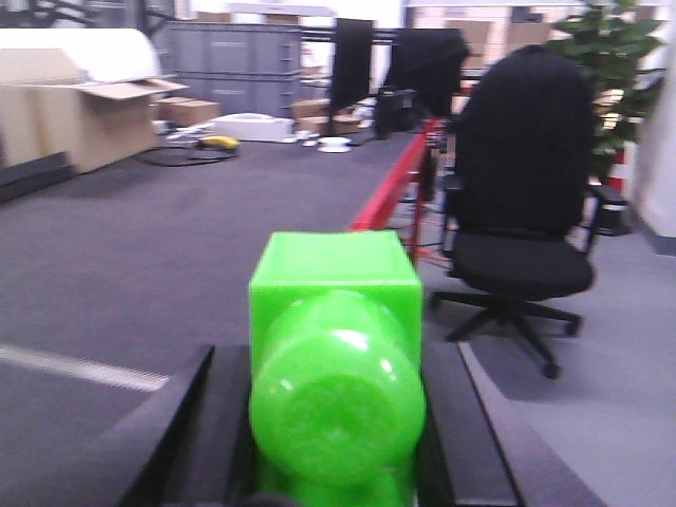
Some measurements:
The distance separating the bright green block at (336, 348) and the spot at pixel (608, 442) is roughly 1.85 m.
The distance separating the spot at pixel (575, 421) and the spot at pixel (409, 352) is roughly 1.86 m.
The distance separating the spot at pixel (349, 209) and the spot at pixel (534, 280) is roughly 0.67 m.
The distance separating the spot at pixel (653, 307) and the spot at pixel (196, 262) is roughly 2.18 m.
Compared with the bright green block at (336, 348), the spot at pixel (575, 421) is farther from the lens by 1.59 m.
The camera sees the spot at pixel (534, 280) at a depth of 1.57 m.
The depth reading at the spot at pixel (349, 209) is 1.27 m.
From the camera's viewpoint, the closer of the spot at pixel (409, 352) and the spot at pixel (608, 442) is the spot at pixel (409, 352).
